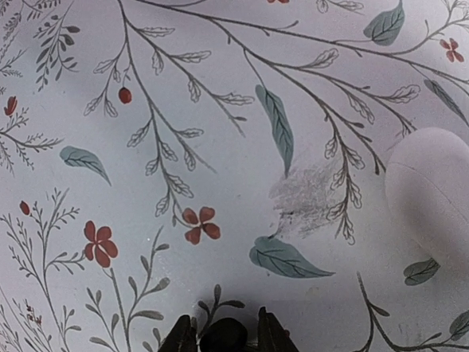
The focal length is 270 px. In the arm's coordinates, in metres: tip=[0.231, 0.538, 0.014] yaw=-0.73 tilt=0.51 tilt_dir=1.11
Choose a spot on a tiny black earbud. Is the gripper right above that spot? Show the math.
Tiny black earbud: at (224, 341)
Going straight down, the gripper lands at: (225, 325)
Offset right in the image ≈ 0.000 m
Offset up in the image ≈ -0.006 m
Image right, in the arm's axes = (cos(yaw), sin(yaw)) = (cos(-0.73), sin(-0.73)) = (0.745, -0.667)
Image up, in the arm's axes = (-sin(yaw), cos(yaw)) = (0.667, 0.745)
Move = offset right · image right + offset up · image up = 0.000 · (0.745, -0.667) + (-0.006) · (0.667, 0.745) = (-0.004, -0.004) m
New position = tip + move = (0.231, 0.538) + (-0.004, -0.004) = (0.227, 0.534) m
Length of the move = √((-0.004)² + (-0.004)²) = 0.006 m
Lined up (within 0.02 m)? 0.006 < 0.02, so yes
